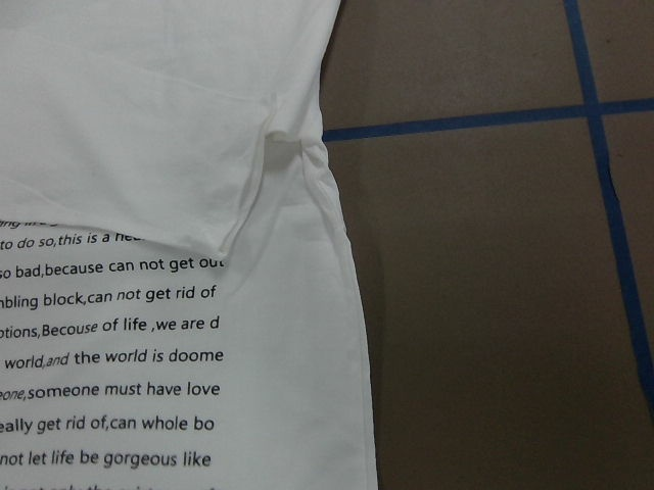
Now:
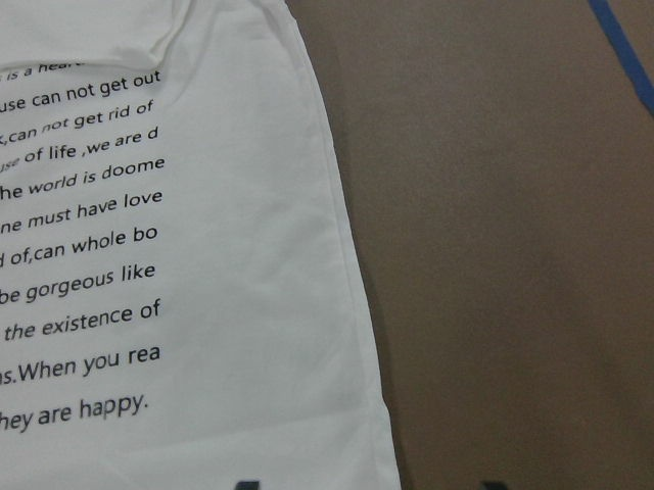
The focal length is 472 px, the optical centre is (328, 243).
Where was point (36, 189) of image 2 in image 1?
[111, 358]
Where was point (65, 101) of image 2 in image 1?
[138, 271]
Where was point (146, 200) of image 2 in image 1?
[206, 391]
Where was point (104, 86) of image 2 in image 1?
[173, 263]
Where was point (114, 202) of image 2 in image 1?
[179, 388]
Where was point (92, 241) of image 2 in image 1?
[159, 420]
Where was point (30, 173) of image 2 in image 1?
[106, 340]
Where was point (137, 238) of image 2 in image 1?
[197, 427]
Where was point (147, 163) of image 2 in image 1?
[208, 354]
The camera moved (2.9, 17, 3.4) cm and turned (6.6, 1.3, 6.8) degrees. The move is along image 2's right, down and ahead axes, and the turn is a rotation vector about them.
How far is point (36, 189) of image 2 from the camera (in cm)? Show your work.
In image 1: (111, 358)
Lens distortion: small
Without the rotation = (111, 358) rotated by (-6.6, -1.3, -6.8) degrees = (108, 446)
Disparity in y = 446 - 189 = 257 px
Pixels from centre = 446 - 243 = 203 px
Depth = (focal length * move down - pixels from centre * move ahead) / disparity = (472 * 17 - 203 * 3.4) / 257 = (8024 - 690.2) / 257 = 7333.8 / 257 = 28.5 cm
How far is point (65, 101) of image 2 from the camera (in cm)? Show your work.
In image 1: (138, 271)
Lens distortion: small
Without the rotation = (138, 271) rotated by (-6.6, -1.3, -6.8) degrees = (130, 350)
Disparity in y = 350 - 101 = 249 px
Pixels from centre = 350 - 243 = 107 px
Depth = (focal length * move down - pixels from centre * move ahead) / disparity = (472 * 17 - 107 * 3.4) / 249 = (8024 - 363.8) / 249 = 7660.2 / 249 = 30.8 cm
